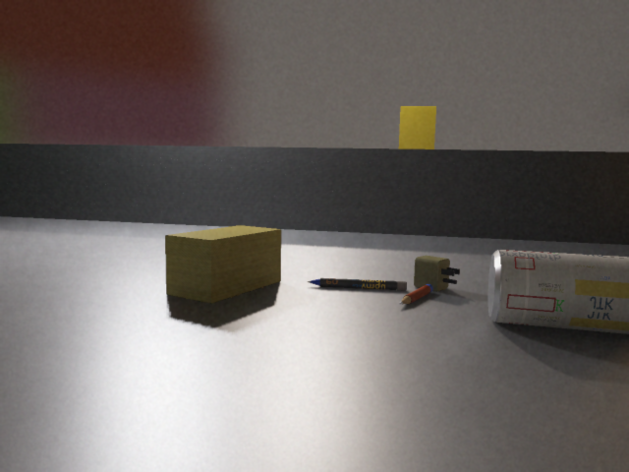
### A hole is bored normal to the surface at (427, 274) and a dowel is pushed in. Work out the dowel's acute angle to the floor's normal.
Around 90 deg

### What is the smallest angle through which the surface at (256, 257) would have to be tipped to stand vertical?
Around 0 deg

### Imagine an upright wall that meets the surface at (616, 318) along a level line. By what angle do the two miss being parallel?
Around 24 deg

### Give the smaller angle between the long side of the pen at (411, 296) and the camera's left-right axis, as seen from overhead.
Around 57 deg

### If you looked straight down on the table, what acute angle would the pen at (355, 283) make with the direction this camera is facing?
Around 85 deg

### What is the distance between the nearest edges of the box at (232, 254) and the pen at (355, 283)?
Around 36 mm

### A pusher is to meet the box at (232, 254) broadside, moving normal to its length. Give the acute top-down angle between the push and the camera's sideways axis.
Around 30 deg

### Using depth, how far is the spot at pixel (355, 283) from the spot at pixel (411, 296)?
Around 81 mm

